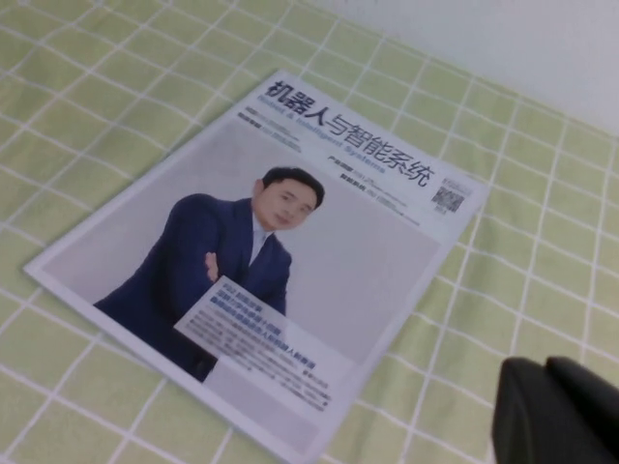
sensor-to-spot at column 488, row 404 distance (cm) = 38
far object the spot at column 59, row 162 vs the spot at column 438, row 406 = spot at column 59, row 162
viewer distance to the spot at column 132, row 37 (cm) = 52
